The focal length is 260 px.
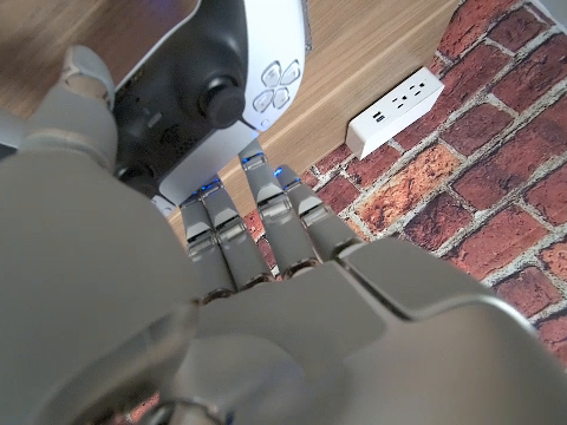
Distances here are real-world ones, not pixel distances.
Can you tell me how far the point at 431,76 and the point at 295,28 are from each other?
0.433 meters

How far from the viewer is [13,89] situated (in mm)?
139

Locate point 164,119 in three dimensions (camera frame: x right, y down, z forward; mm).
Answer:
(-48, -34, 100)

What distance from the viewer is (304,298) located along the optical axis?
0.067 m

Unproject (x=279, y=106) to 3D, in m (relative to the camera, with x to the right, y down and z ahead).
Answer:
(-0.003, -0.044, 0.121)

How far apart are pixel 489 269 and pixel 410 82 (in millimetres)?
289

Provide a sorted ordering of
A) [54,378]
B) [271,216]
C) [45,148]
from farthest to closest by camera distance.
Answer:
[271,216] > [45,148] > [54,378]

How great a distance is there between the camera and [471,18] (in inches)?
20.17

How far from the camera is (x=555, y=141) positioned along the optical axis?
0.455 metres

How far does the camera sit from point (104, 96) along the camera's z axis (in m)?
0.079

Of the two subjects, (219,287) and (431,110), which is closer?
(219,287)

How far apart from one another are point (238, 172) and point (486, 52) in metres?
0.455

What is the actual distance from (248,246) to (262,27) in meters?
0.076

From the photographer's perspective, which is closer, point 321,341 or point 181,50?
point 321,341

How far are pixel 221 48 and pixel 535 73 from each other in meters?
0.576

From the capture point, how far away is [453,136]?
496 mm

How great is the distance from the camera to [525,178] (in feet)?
1.501

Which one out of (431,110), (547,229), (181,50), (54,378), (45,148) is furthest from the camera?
(431,110)

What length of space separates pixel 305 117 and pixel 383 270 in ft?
1.072

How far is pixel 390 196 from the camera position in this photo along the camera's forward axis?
0.501 meters

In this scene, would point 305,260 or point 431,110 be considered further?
point 431,110

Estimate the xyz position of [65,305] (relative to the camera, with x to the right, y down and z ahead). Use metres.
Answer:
(-0.035, 0.014, 0.037)

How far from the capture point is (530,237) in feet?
1.453
